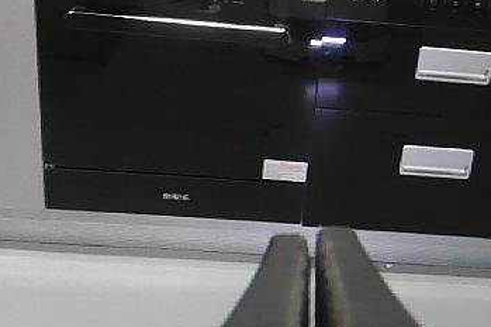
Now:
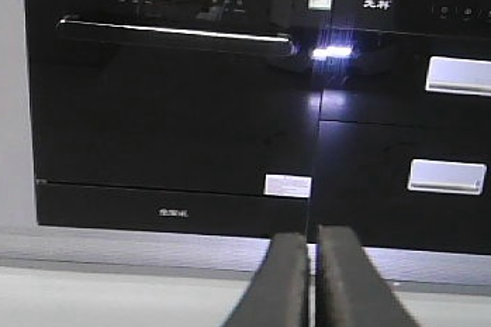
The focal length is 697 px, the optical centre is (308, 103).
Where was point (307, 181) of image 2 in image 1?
[303, 166]
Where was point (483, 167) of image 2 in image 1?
[471, 152]
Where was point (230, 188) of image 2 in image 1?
[229, 173]
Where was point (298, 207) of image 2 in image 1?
[295, 191]
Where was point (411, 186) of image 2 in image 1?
[402, 171]
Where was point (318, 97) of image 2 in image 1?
[314, 86]
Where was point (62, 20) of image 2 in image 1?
[70, 11]
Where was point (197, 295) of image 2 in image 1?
[198, 275]
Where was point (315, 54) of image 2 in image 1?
[311, 44]
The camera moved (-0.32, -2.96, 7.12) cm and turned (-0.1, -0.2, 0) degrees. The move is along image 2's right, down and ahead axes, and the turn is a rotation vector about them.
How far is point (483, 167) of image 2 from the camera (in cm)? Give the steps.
Same point in image 1: (471, 152)
Lens distortion: small
Corrected for the turn = (471, 152) rotated by (0.1, 0.2, 0) degrees = (474, 151)
Parallax in y = 151 − 167 = -16 px
Pixels from centre = 151 − 103 = 48 px
Depth = (focal length × move down − pixels from centre × move ahead) ÷ parallax = (697 × (-2.96) − 48 × 7.12) ÷ (-16) = (-2063.12 − 341.76) ÷ (-16) = -2404.88 ÷ (-16) = 150.3 cm
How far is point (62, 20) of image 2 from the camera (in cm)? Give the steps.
Same point in image 1: (70, 11)
Lens distortion: small
Corrected for the turn = (70, 11) rotated by (0.1, 0.2, 0) degrees = (73, 10)
Parallax in x = 73 − 62 = 11 px
Pixels from centre = 73 − 308 = -235 px
Depth = (focal length × move right − pixels from centre × move ahead) ÷ parallax = (697 × (-0.32) − (-235) × 7.12) ÷ 11 = (-223.04 − (-1673.2)) ÷ 11 = 1450.16 ÷ 11 = 131.8 cm
